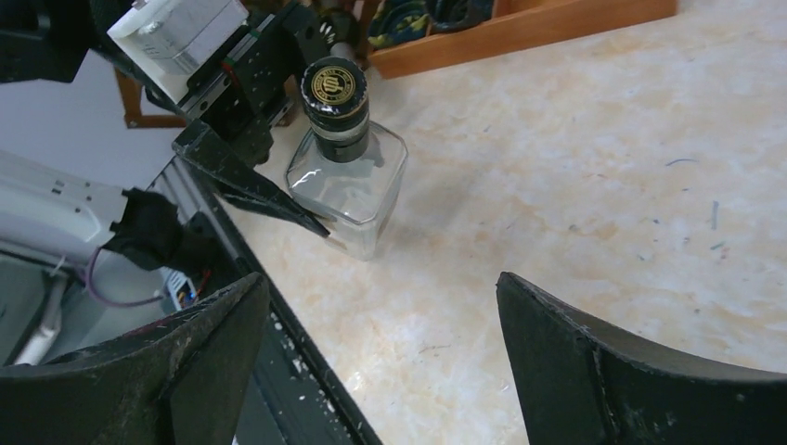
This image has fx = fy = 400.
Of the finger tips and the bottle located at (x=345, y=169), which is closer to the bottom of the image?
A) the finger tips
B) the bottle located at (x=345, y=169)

A) the finger tips

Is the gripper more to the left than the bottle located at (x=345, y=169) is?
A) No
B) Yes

A) No

